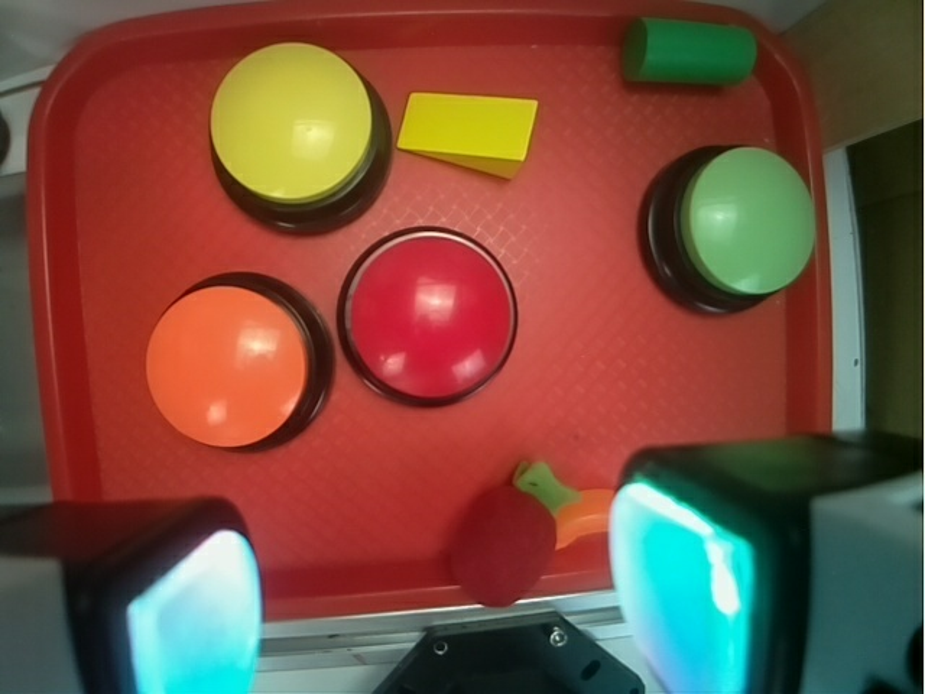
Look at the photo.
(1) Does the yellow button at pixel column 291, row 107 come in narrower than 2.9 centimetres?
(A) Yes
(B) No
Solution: (B)
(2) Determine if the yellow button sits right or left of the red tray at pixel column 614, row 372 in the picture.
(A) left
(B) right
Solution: (A)
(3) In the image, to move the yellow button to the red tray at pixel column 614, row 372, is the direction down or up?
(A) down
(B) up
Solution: (A)
